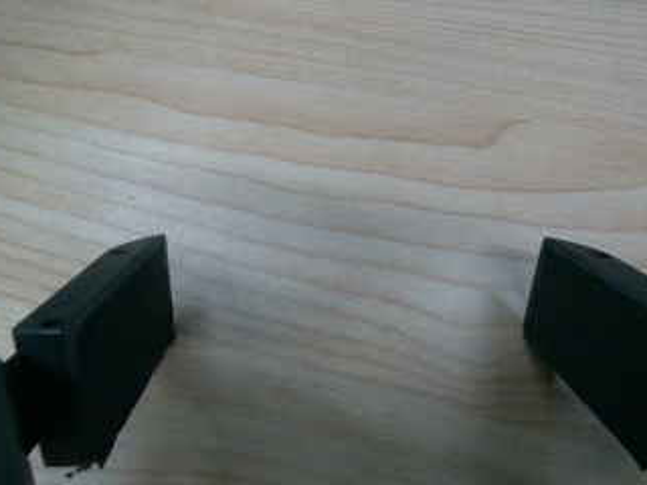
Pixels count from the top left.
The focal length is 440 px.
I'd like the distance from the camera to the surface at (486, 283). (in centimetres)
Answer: 10.7 centimeters
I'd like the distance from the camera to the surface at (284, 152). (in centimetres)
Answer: 12.4 centimeters
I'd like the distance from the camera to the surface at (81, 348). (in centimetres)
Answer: 5.8 centimeters
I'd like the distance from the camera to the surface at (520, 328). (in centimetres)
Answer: 10.2 centimeters
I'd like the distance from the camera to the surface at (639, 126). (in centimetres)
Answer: 13.1 centimeters
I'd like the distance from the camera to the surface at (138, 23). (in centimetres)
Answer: 14.8 centimeters
